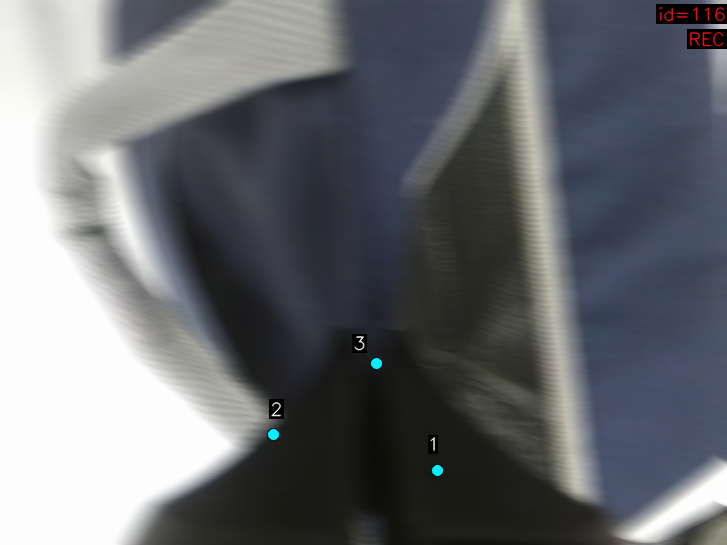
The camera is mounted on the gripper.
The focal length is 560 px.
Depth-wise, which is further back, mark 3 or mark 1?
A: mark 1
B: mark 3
B
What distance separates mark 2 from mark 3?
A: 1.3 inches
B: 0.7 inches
A
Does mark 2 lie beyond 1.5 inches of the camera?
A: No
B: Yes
B
